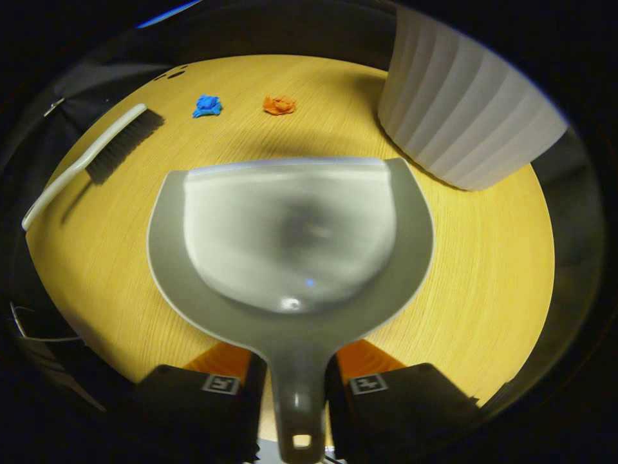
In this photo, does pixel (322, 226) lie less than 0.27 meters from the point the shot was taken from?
Yes

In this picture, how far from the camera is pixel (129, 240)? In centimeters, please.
About 15.5 centimeters from the camera.

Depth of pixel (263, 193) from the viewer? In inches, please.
That's 6.8 inches.

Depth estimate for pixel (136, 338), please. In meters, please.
About 0.119 meters.

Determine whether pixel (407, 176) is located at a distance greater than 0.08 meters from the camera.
Yes

